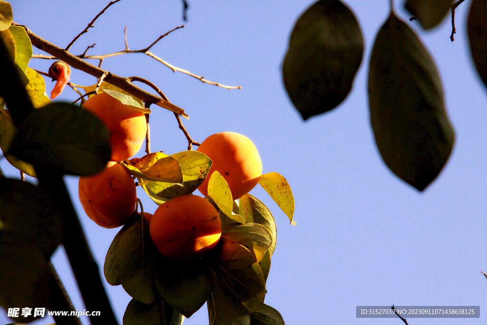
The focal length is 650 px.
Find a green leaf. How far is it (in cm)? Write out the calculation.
Location: (407, 106)
Opposite edges: (391, 13), (423, 188)
Apparent size = sqrt((423 - 391)^2 + (188 - 13)^2) = 178 px
Physical size ≈ 10.8 cm
Depth = focal length * physical size / apparent size = 650 * 10.8 / 178 = 39.4 cm
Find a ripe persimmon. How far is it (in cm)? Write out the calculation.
Location: (185, 227)
Opposite edges: (150, 236), (219, 220)
Apparent size = sqrt((219 - 150)^2 + (236 - 220)^2) = 71 px
Physical size ≈ 7.2 cm
Depth = focal length * physical size / apparent size = 650 * 7.2 / 71 = 65.9 cm
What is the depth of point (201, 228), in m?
0.664
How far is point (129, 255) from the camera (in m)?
0.665
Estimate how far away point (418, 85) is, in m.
0.398
